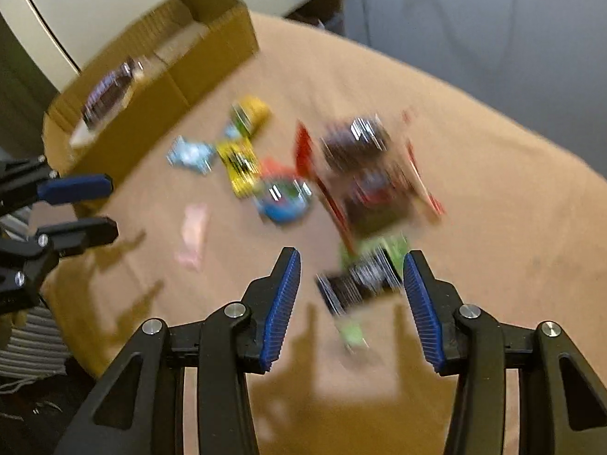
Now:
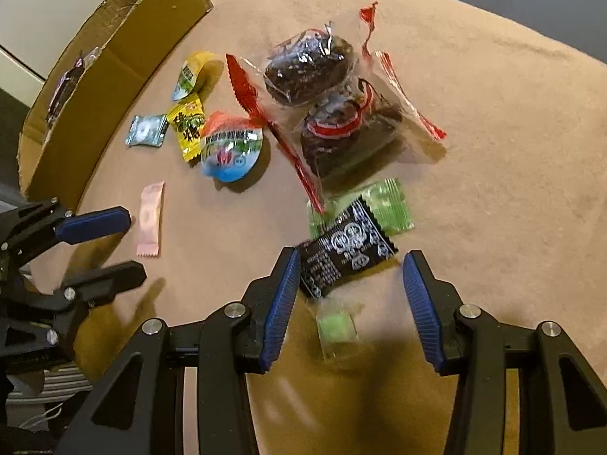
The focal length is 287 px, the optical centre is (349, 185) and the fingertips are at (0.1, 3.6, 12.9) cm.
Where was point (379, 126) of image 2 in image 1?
[399, 195]
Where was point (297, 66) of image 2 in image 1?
[350, 143]
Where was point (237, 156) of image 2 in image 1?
[287, 201]
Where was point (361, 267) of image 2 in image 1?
[378, 295]
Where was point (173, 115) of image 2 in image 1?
[227, 150]
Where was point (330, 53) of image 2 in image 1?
[375, 139]
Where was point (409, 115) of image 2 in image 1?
[420, 191]
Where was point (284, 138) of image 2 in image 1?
[333, 197]
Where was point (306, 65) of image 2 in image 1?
[357, 143]
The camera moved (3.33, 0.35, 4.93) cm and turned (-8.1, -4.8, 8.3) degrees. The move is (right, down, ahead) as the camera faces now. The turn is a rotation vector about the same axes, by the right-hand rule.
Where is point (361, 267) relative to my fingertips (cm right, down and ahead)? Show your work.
In image 1: (378, 295)
Lens distortion: small
Corrected for the turn = (378, 295) rotated by (8.1, 4.8, -8.3) degrees = (413, 245)
Shift in x = 413 − 361 = 52 px
Pixels from centre = 413 − 349 = 64 px
Depth = (focal length × move right − pixels from centre × move ahead) ÷ shift = (287 × 3.33 − 64 × 4.93) ÷ 52 = (955.71 − 315.52) ÷ 52 = 640.19 ÷ 52 = 12.3 cm
Right of the camera ≈ 0.5 cm
Down from the camera ≈ 3.7 cm
From the fingertips = (right, down, depth) − fingertips = (0.5, 3.7, 12.3) − (0.1, 3.6, 12.9) = (0.4, 0.1, -0.6) cm
If I closed now, would that point be between the fingertips? yes
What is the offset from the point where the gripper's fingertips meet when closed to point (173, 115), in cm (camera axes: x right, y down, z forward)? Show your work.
In image 1: (227, 150)
Lens distortion: too large to triangulate
Depth ≈ 16.4 cm
Right of the camera ≈ -11.9 cm
Down from the camera ≈ -4.8 cm
From the fingertips = (right, down, depth) − fingertips = (-11.9, -4.8, 16.4) − (0.1, 3.6, 12.9) = (-12.0, -8.4, 3.5) cm
If I closed now, would that point be between the fingertips? no
